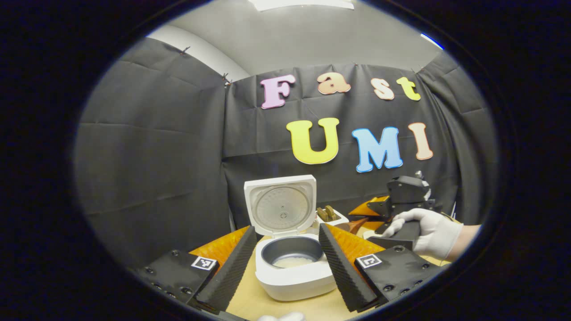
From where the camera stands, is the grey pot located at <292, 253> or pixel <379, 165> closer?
the grey pot located at <292, 253>

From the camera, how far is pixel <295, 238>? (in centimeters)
Roughly 50.1 centimeters from the viewpoint.

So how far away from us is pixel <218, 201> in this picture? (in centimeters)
About 92.0 centimeters.

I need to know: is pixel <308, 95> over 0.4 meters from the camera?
Yes.

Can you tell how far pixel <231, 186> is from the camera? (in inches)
Somewhere near 41.0 inches.

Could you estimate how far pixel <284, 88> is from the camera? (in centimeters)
It's roughly 101.7 centimeters from the lens.

